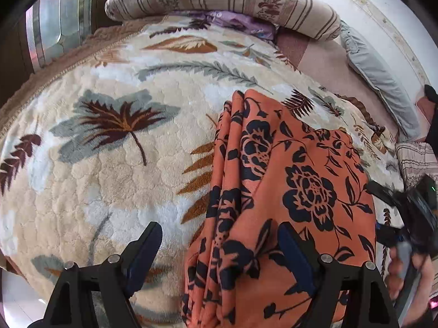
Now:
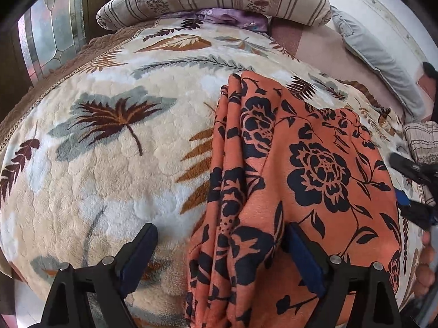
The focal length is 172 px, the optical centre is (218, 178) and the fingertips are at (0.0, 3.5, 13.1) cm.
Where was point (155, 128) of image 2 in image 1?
[159, 138]
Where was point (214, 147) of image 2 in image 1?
[215, 166]
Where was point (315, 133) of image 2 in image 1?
[308, 155]
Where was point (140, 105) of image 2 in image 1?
[145, 112]
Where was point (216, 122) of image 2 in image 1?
[217, 138]
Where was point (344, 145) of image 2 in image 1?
[336, 165]
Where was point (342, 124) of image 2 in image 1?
[336, 145]
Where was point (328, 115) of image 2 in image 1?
[323, 136]
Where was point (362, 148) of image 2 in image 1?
[354, 168]
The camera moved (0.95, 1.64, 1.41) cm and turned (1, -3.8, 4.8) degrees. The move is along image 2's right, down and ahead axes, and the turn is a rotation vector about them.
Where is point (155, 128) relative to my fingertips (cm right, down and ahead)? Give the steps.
Same point in image 1: (159, 138)
Lens distortion: too large to triangulate
Depth ≈ 16.1 cm
Right of the camera ≈ -6.4 cm
Down from the camera ≈ -5.1 cm
From the fingertips = (right, down, depth) − fingertips = (-6.4, -5.1, 16.1) − (0.0, 3.5, 13.1) = (-6.4, -8.6, 3.0) cm
Between the fingers? no
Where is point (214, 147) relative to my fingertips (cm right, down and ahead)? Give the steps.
Same point in image 1: (215, 166)
Lens distortion: small
With the camera's turn undone = (215, 166) rotated by (-1, 3.8, -4.8) degrees = (226, 169)
Shift in y = 169 − 147 = 22 px
Pixels from centre = 169 − 178 = -9 px
Depth = (focal length × move down − pixels from centre × move ahead) ÷ shift = (172 × 1.64 − (-9) × 1.41) ÷ 22 = (282.08 − (-12.69)) ÷ 22 = 294.77 ÷ 22 = 13.4 cm
Right of the camera = (x − centre x) × depth ÷ focal length = (214 − 218) × 13.4 ÷ 172 = -0.3 cm
Down from the camera = (y − centre y) × depth ÷ focal length = (147 − 178) × 13.4 ÷ 172 = -2.4 cm
From the fingertips = (right, down, depth) − fingertips = (-0.3, -2.4, 13.4) − (0.0, 3.5, 13.1) = (-0.3, -5.9, 0.3) cm
Between the fingers? no
